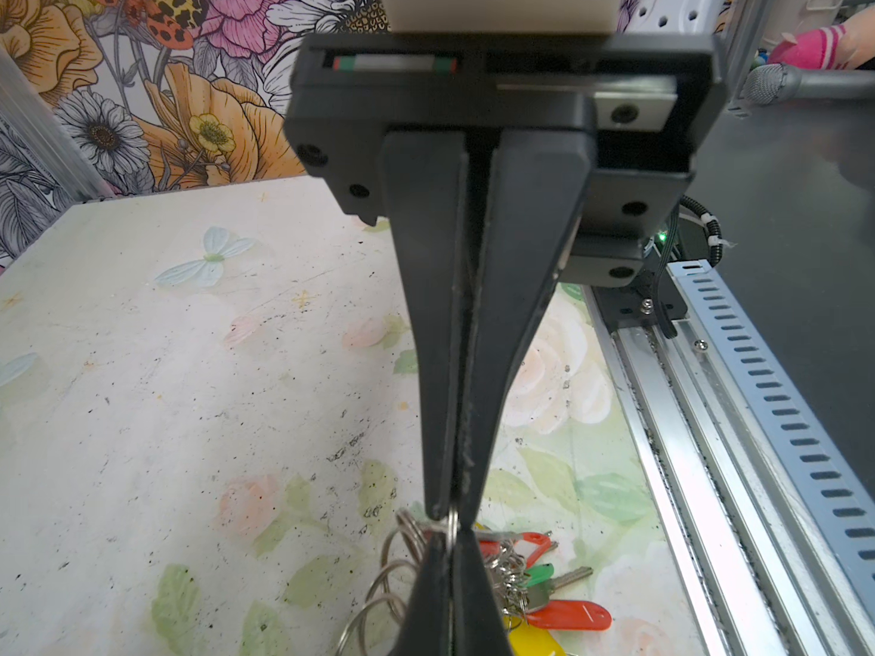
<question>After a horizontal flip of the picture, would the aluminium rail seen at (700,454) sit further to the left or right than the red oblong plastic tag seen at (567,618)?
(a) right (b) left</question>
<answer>b</answer>
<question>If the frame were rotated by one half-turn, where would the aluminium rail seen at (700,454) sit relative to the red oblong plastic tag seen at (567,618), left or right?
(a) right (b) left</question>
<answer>b</answer>
